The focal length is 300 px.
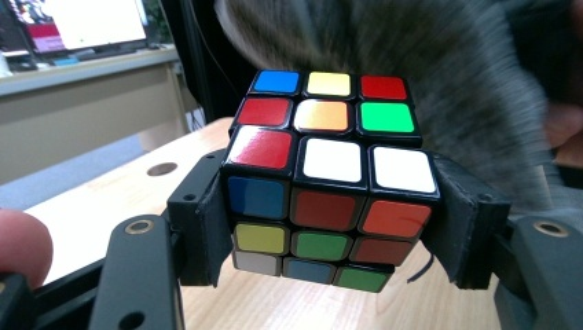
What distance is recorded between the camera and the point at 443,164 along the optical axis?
9.1cm

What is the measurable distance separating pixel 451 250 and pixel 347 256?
0.105ft

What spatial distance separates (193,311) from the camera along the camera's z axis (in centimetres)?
24.4

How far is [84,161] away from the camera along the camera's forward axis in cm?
165.8

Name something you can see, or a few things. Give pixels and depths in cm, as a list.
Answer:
- cube (329,200): 8.3 cm

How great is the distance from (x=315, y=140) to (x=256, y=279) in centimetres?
21.2

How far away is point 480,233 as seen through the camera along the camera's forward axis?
71 mm

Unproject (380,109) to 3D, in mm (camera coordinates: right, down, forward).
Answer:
(29, -18, 99)

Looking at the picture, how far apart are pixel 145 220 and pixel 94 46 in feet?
6.962

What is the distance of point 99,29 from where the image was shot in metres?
1.741

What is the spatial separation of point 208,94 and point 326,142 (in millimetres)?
1559

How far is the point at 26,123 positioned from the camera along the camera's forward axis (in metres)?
1.255

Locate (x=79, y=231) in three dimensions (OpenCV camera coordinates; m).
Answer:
(-0.255, 0.080, 0.356)

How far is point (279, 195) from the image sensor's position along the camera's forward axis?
0.280 feet

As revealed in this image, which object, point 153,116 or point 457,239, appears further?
point 153,116

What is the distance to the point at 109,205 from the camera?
0.403 metres

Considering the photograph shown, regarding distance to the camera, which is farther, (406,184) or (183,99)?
(183,99)

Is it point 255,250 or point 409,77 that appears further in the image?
point 409,77
